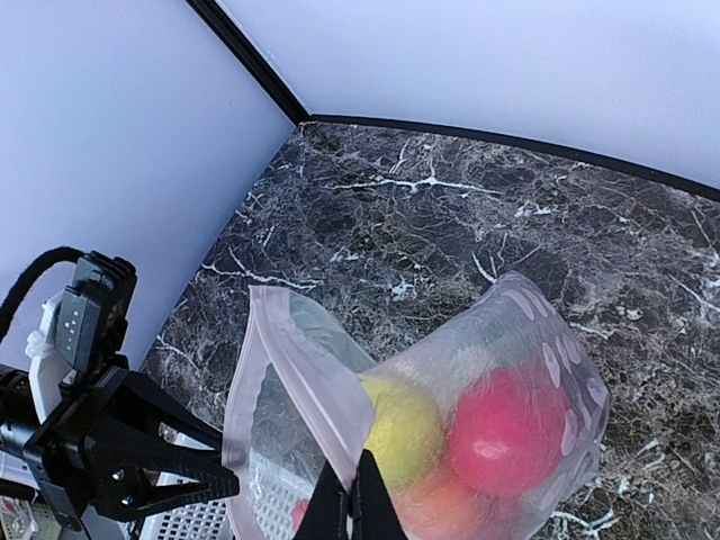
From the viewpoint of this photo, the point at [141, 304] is 664 mm away.
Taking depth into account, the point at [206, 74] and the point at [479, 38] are 490 mm apart.
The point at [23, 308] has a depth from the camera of 492 mm.
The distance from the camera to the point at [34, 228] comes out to 479 mm.
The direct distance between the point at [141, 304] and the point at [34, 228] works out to 254 mm.
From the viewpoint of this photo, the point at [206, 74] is 618 mm away.
